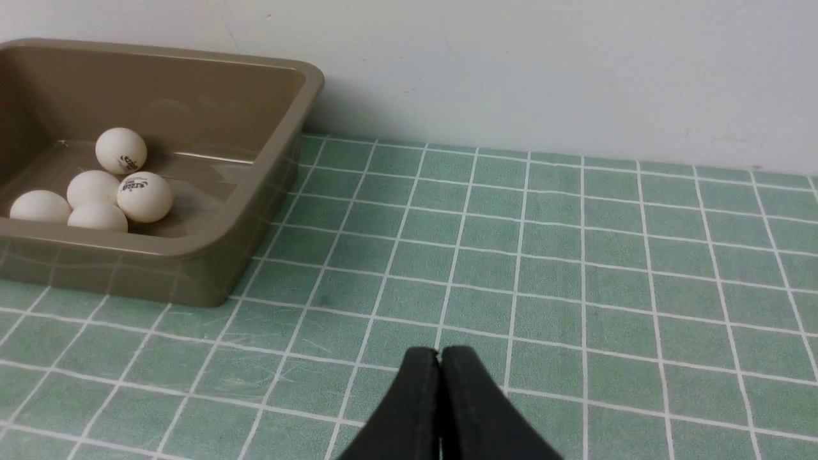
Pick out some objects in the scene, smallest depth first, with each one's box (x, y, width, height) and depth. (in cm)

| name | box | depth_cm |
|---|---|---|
| white ball | [10, 190, 61, 34] | 43.1 |
| white ball | [67, 201, 61, 31] | 43.3 |
| white ball | [66, 171, 54, 39] | 44.8 |
| white ball | [117, 171, 56, 52] | 44.9 |
| white ball | [95, 128, 52, 46] | 48.8 |
| brown bin | [0, 39, 323, 267] | 51.4 |

